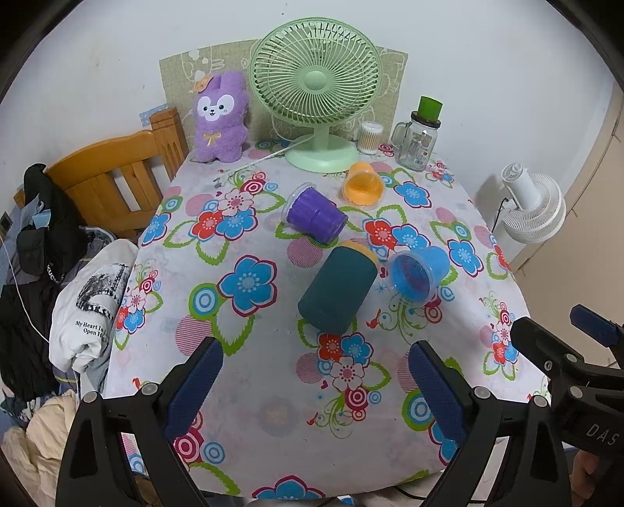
The vertical direction in the picture that takes the purple cup at x=308, y=211 to the green fan is up.
The green fan is the target; the vertical direction the blue cup at x=417, y=273 needs to travel in the image is up.
The blue cup at x=417, y=273, compared to the purple cup at x=308, y=211, appears on the right side in the image.
To place the blue cup at x=417, y=273 at the green fan, the robot would have to move it horizontally to the left in the image.
